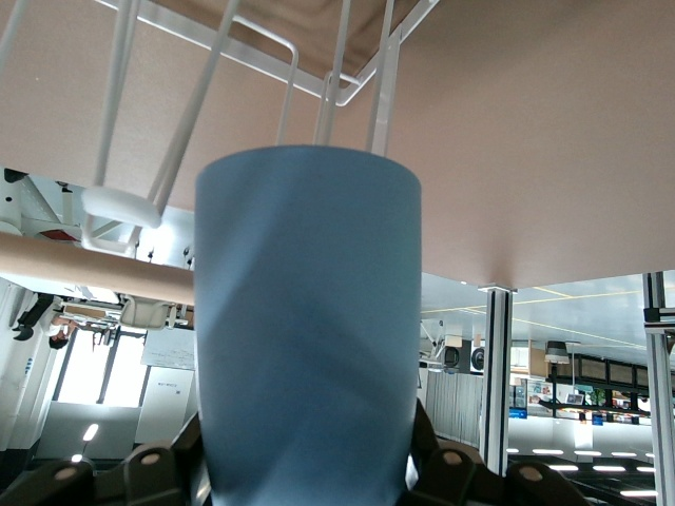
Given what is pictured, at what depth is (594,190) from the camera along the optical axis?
38.9 cm

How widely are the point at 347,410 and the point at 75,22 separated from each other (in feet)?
0.972

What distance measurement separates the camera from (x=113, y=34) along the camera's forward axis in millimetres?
262

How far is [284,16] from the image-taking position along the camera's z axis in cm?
23.2

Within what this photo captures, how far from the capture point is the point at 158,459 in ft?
0.362

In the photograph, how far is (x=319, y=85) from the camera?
11.05 inches

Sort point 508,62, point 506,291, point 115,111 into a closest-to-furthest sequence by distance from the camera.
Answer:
point 115,111 < point 508,62 < point 506,291

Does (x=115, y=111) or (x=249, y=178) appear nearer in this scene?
(x=249, y=178)

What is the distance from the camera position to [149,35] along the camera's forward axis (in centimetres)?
25.9

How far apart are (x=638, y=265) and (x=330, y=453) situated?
2.162 ft

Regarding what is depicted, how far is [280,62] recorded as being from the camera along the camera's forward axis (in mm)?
268

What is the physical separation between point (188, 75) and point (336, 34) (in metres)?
0.120

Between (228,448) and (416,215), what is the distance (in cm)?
8.1

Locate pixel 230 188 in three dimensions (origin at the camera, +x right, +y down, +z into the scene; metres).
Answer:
(-0.028, -0.018, 0.103)

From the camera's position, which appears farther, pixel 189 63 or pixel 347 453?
pixel 189 63

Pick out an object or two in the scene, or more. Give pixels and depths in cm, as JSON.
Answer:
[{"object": "light-blue cup", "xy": [309, 328], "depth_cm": 9.9}]

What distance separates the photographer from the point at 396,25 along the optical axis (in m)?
0.229

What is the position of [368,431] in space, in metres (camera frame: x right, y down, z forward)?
(0.007, 0.045, 0.105)
